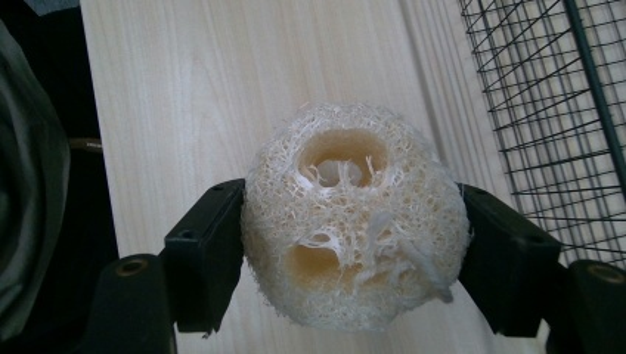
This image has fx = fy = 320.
- camera to the pale loofah sponge at <355, 221> distance pls
Measure in inches. Tell me briefly.
- The depth of the pale loofah sponge at <355, 221> is 2.7 inches.
- camera to the point at <290, 92> distance pls
Measure in inches. Tell me briefly.
- The depth of the point at <290, 92> is 8.1 inches.
- camera to the point at <31, 73> distance pls
Measure in inches. Tell me briefly.
- The depth of the point at <31, 73> is 11.7 inches.
- camera to the point at <163, 39> distance pls
Measure in inches. Tell me briefly.
- The depth of the point at <163, 39> is 8.4 inches.
- camera to the point at <371, 93> distance pls
Measure in inches. Tell me briefly.
- The depth of the point at <371, 93> is 8.1 inches.
- camera to the point at <437, 323> distance pls
Measure in inches. Tell me briefly.
- The depth of the point at <437, 323> is 7.5 inches.
